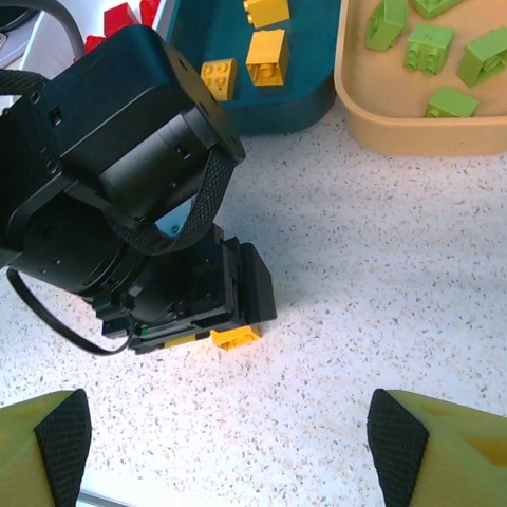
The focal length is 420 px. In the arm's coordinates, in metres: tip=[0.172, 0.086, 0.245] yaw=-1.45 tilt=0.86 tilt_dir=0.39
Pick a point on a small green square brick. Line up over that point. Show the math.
Small green square brick: at (428, 48)
Going straight down, the gripper lands at: (324, 413)
Gap right in the image ~ 0.114 m
Gap up in the image ~ 0.280 m
Image right, in the arm's axes = (cos(yaw), sin(yaw)) = (cos(-1.45), sin(-1.45)) = (0.121, -0.993)
Image up, in the arm's axes = (-sin(yaw), cos(yaw)) = (0.993, 0.121)
Move = gap right * image right + gap up * image up = 0.114 * (0.121, -0.993) + 0.280 * (0.993, 0.121) = (0.292, -0.079) m
New position = tip + move = (0.172, 0.086) + (0.292, -0.079) = (0.464, 0.007) m
Length of the move = sqrt(0.292**2 + (-0.079)**2) = 0.302 m
Lined up to begin with (within 0.02 m)? 0.302 >= 0.02, so no
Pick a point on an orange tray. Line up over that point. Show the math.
Orange tray: at (386, 97)
Going straight down, the gripper lands at: (324, 413)
Gap right in the image ~ 0.079 m
Gap up in the image ~ 0.262 m
Image right, in the arm's axes = (cos(yaw), sin(yaw)) = (cos(-1.45), sin(-1.45)) = (0.121, -0.993)
Image up, in the arm's axes = (-sin(yaw), cos(yaw)) = (0.993, 0.121)
Move = gap right * image right + gap up * image up = 0.079 * (0.121, -0.993) + 0.262 * (0.993, 0.121) = (0.270, -0.047) m
New position = tip + move = (0.172, 0.086) + (0.270, -0.047) = (0.442, 0.039) m
Length of the move = sqrt(0.270**2 + (-0.047)**2) = 0.274 m
Lined up to begin with (within 0.02 m)? 0.274 >= 0.02, so no
